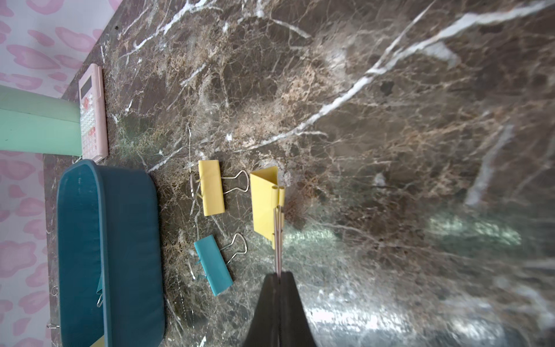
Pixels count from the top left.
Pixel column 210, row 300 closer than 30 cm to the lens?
Yes.
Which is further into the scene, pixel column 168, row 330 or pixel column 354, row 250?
Pixel column 168, row 330.
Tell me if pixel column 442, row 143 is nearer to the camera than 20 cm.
Yes.
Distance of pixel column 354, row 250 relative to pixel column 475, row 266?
6.1 cm.
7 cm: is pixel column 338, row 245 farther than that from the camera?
Yes.
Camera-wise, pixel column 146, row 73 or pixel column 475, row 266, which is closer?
Pixel column 475, row 266.
